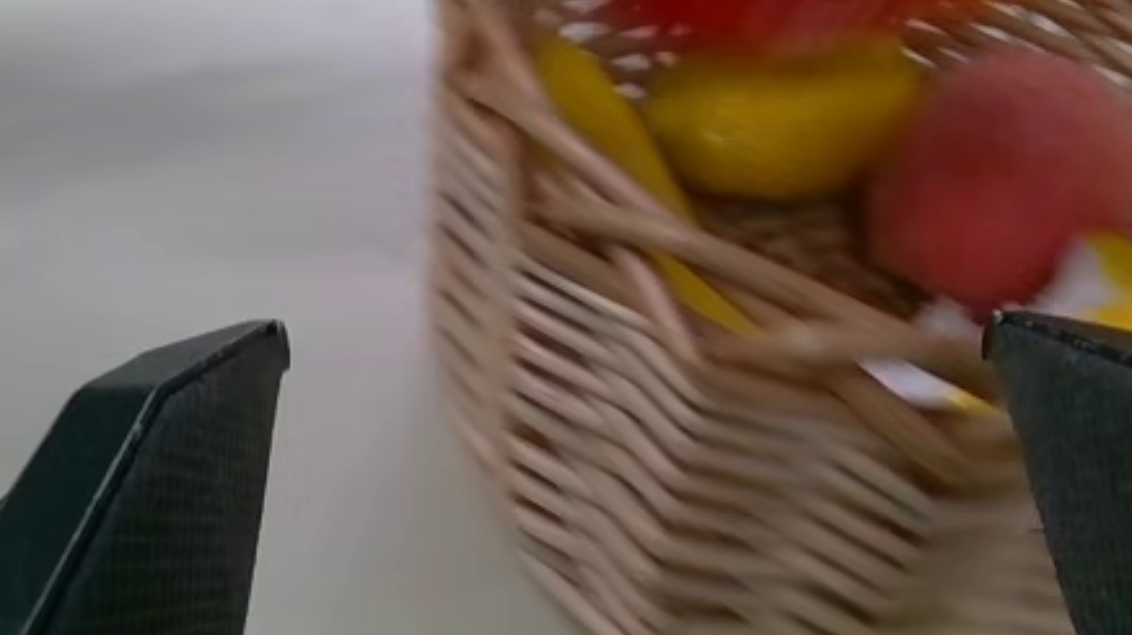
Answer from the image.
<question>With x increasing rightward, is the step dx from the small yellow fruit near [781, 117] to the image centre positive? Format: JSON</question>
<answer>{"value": "no"}</answer>
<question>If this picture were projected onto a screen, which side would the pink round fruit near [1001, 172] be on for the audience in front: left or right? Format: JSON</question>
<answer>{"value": "right"}</answer>
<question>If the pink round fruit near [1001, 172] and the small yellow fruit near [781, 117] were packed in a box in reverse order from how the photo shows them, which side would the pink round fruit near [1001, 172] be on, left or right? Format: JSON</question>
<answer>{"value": "left"}</answer>
